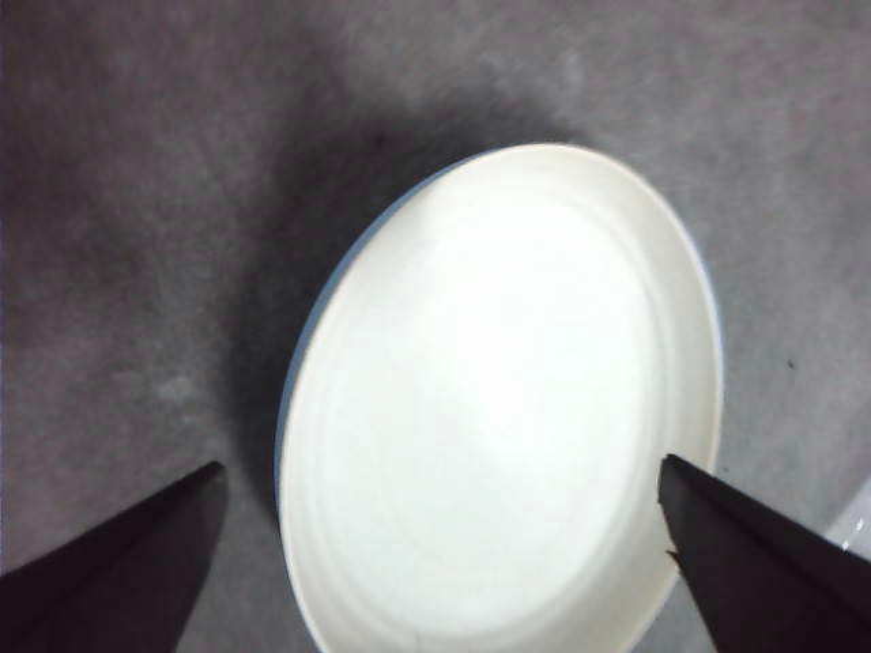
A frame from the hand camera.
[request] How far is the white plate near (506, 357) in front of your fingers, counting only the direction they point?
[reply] 109 millimeters.
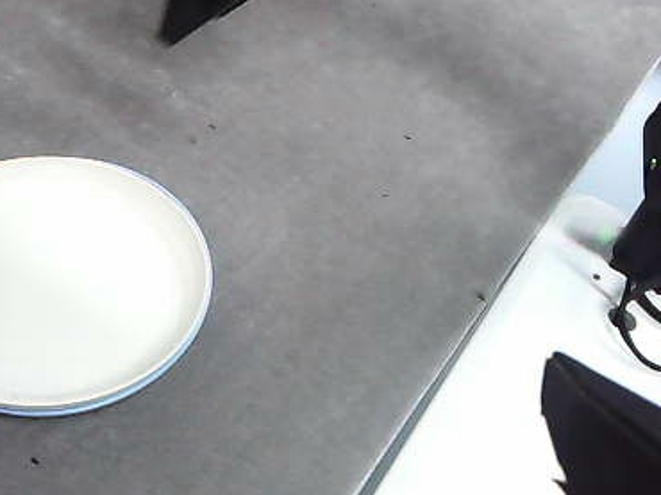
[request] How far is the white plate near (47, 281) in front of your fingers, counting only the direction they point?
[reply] 381 millimeters.
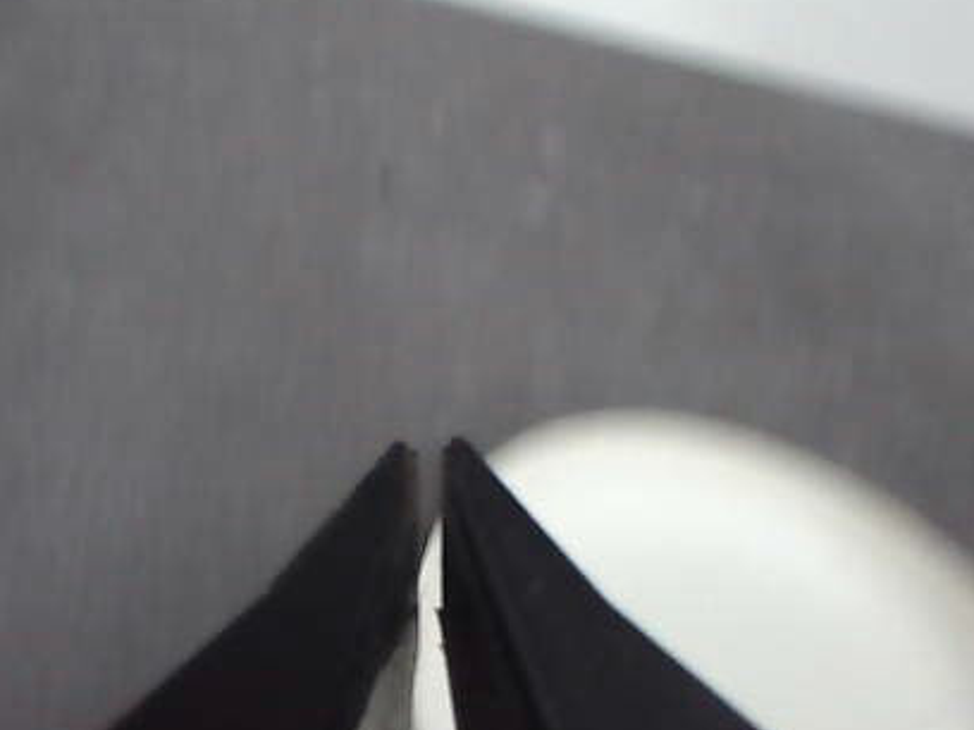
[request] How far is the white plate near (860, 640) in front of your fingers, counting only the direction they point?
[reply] 164 millimeters.
